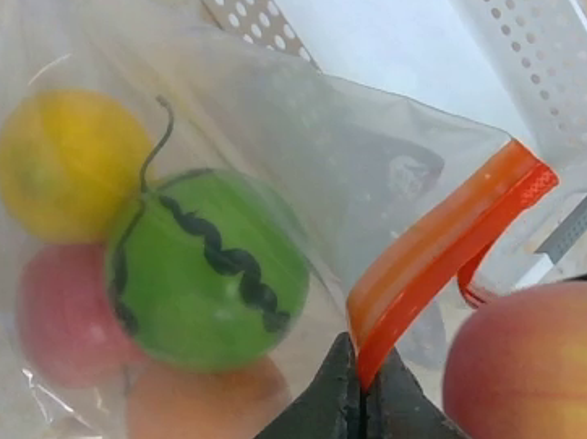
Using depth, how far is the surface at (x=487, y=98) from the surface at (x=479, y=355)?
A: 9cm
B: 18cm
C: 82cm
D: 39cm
D: 39cm
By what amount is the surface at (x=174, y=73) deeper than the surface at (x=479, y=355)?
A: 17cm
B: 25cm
B: 25cm
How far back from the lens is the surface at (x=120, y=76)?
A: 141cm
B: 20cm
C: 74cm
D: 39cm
D: 39cm
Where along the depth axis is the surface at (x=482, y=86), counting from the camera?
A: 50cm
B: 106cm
A: 50cm
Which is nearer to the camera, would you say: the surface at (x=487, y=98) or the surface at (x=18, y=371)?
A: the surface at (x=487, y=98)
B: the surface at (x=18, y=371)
B: the surface at (x=18, y=371)
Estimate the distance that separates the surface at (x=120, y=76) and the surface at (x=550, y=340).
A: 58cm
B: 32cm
B: 32cm
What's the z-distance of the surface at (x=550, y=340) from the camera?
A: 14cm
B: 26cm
A: 14cm
